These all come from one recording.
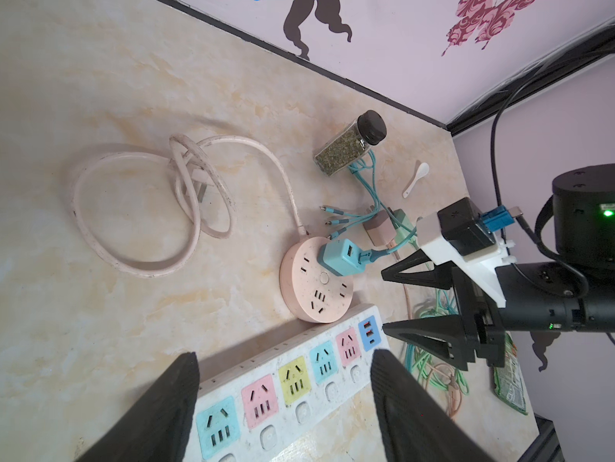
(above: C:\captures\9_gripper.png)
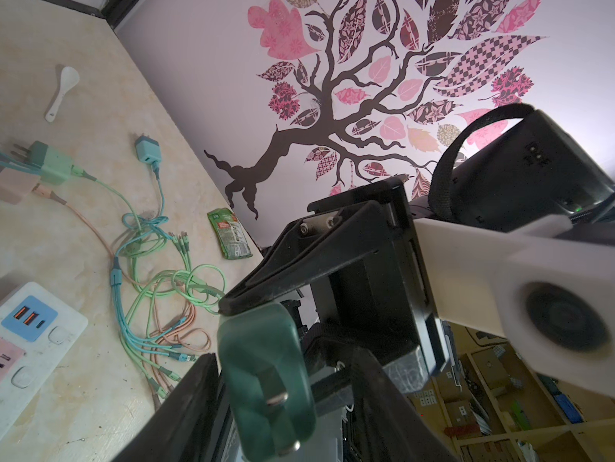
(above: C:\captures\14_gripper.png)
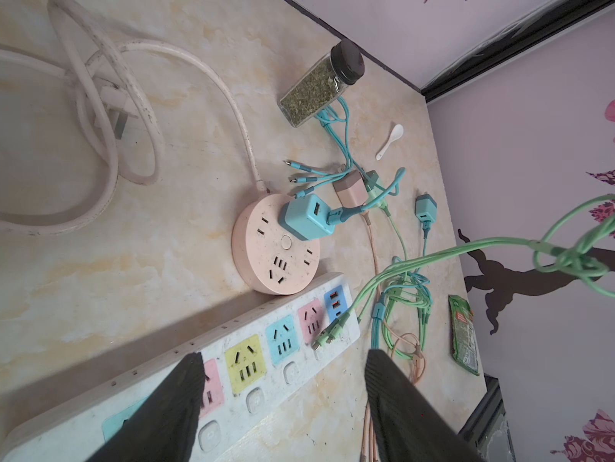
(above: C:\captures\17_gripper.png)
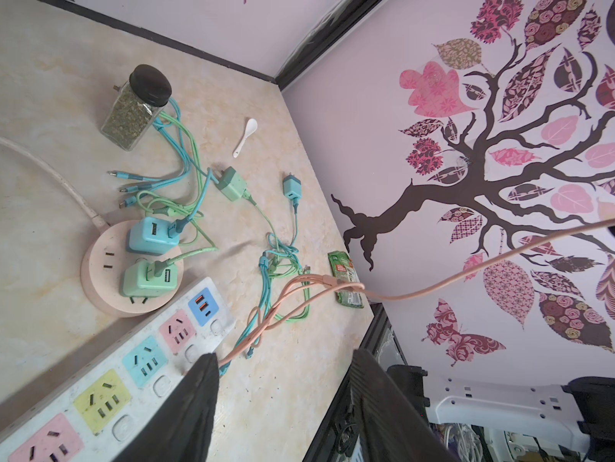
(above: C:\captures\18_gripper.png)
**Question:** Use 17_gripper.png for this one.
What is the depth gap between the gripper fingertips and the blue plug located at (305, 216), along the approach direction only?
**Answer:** 15.5 centimetres

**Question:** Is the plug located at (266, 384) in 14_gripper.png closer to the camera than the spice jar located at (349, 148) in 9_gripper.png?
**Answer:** yes

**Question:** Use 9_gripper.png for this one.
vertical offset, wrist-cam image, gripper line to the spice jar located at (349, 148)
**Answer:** up by 0.9 centimetres

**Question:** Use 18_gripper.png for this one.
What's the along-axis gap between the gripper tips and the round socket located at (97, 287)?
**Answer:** 14.1 centimetres

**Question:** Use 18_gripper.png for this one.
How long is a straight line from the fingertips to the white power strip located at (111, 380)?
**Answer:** 23.2 centimetres

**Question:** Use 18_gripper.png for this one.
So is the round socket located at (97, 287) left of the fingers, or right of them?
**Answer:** left

